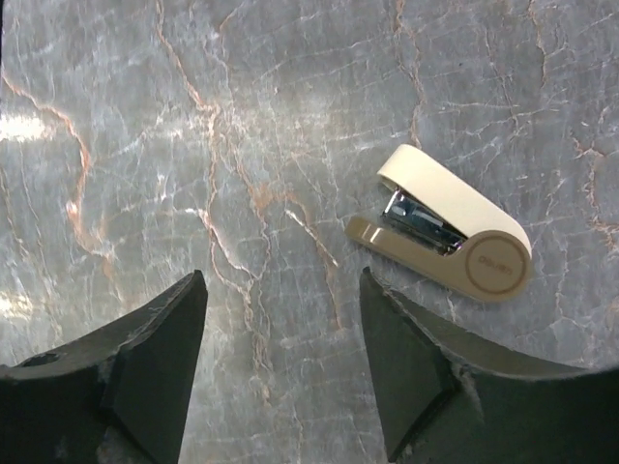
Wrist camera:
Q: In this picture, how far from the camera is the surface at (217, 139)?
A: Roughly 0.188 m.
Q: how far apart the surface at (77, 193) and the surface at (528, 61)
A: Estimated: 0.209 m.
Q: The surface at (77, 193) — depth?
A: It's 0.193 m away.
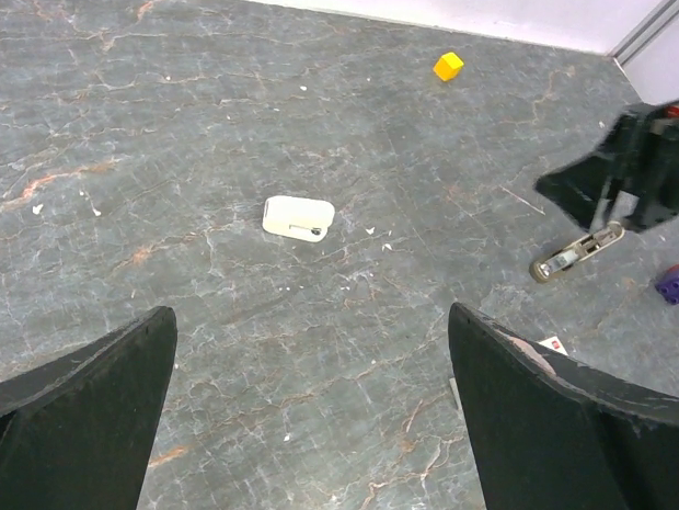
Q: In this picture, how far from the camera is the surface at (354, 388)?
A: Roughly 0.420 m.
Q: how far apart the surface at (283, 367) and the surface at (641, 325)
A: Estimated: 0.447 m.
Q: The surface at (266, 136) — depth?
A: It's 0.517 m away.
